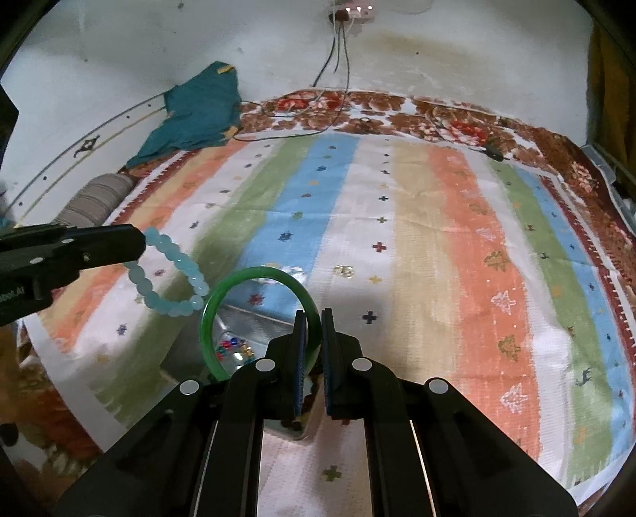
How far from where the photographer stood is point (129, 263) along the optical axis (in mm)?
111

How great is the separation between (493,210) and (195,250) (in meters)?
0.56

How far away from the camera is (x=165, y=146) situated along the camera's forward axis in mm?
726

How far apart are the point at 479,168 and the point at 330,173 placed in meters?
0.40

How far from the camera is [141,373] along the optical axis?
219mm

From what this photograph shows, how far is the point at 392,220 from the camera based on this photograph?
0.38 metres

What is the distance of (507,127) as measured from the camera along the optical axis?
2.054ft

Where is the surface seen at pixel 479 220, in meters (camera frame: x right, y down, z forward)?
(0.293, -0.071, 0.367)

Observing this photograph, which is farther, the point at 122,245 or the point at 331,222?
the point at 331,222

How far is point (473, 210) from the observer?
0.39 meters

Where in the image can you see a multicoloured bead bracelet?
[232, 348]

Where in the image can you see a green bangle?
[254, 313]

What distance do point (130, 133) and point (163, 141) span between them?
1.001ft

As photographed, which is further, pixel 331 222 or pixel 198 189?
pixel 198 189

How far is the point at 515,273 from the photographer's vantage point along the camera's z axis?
285mm

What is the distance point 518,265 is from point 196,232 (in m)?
0.55

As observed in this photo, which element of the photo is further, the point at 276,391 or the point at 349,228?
the point at 349,228

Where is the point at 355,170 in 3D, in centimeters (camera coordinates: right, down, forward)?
(8.3, -19.4, 50.5)

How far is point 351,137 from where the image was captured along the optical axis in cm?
64.7
